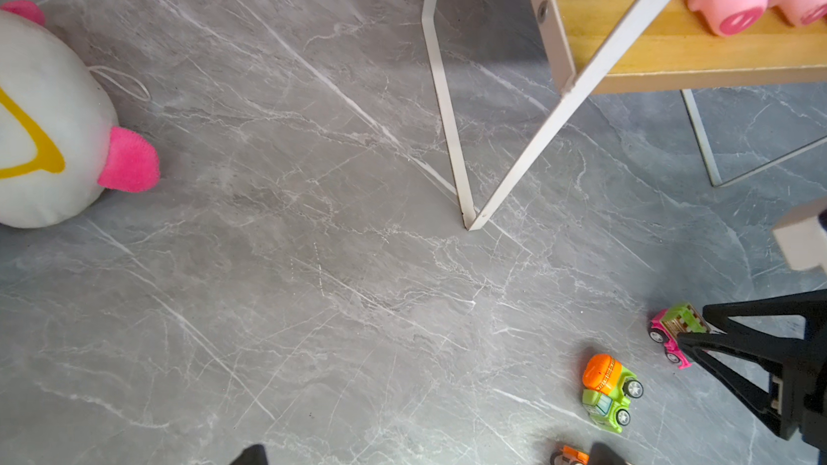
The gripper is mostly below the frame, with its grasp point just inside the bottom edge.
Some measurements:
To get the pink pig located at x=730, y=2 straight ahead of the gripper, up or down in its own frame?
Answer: up
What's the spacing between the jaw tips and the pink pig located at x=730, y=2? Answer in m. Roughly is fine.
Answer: 0.21m
